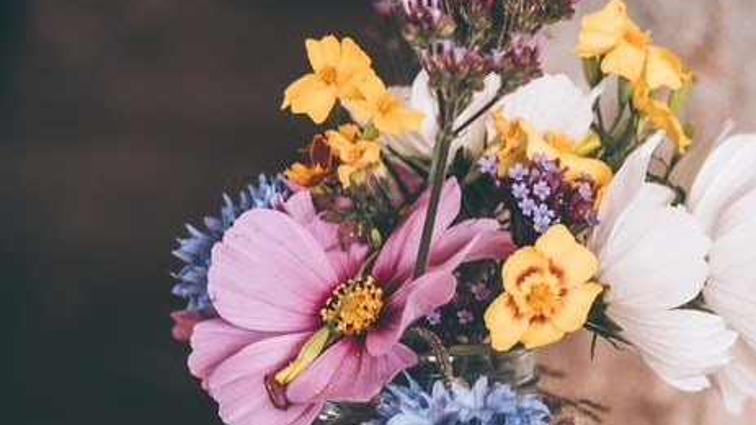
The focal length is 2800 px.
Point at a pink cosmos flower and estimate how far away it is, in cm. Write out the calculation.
Location: (320, 309)
Endpoints: (200, 378), (493, 221)
Size in pixels = sqrt((493 - 200)^2 + (378 - 221)^2) = 332 px
Actual size ≈ 7.3 cm
Depth = focal length * actual size / size in pixels = 2800 * 7.3 / 332 = 61.6 cm
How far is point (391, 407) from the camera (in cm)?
61.5
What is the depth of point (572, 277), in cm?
60.5
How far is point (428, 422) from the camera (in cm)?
61.2
